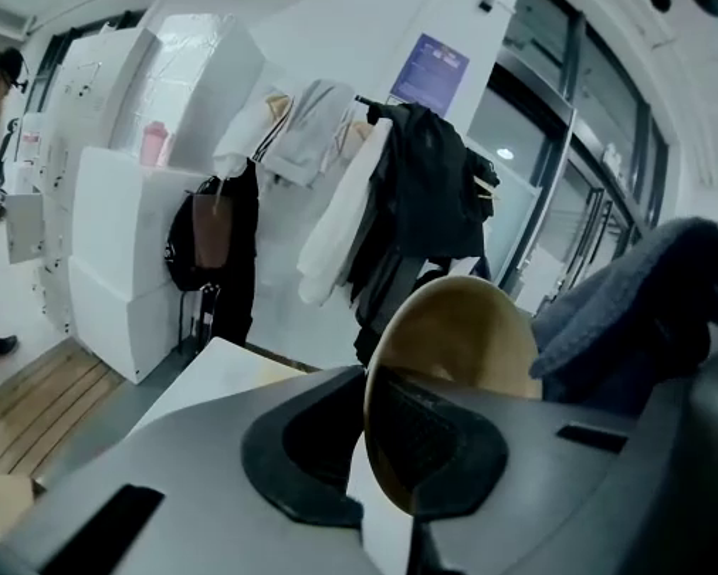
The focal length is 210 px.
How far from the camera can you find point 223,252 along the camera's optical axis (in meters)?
0.735

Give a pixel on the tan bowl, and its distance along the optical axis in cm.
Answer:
[464, 331], 13.3 cm

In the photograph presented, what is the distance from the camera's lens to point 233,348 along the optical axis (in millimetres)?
387

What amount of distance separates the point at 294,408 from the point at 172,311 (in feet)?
3.989

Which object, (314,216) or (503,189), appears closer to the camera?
(314,216)

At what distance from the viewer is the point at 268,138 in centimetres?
58.6

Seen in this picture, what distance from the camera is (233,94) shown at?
25.59 inches

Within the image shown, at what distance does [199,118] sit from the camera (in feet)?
1.881

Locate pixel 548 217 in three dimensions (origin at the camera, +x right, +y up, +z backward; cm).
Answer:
(153.7, 52.4, -133.0)

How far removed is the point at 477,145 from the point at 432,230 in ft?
3.765

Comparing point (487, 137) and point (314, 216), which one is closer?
point (314, 216)

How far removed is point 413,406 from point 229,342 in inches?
16.74

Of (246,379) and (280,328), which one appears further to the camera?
(280,328)

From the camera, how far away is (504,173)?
4.051 feet

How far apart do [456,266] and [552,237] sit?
145.4 centimetres

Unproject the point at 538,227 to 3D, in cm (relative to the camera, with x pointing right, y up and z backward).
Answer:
(133.6, 41.2, -126.9)

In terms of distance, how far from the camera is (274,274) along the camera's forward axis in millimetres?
1087

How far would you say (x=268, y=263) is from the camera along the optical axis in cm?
106.2
